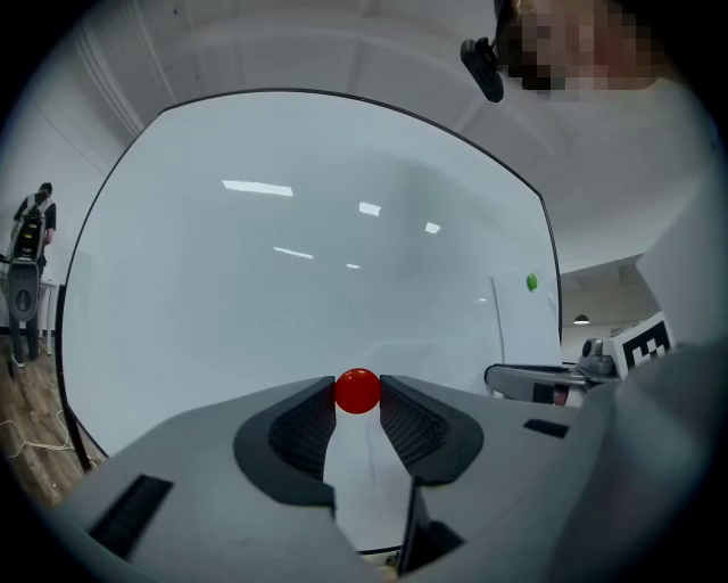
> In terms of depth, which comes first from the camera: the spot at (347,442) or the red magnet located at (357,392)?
the red magnet located at (357,392)
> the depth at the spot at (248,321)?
about 15.7 cm
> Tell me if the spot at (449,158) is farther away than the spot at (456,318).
yes
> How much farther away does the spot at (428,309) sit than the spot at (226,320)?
about 4.5 cm
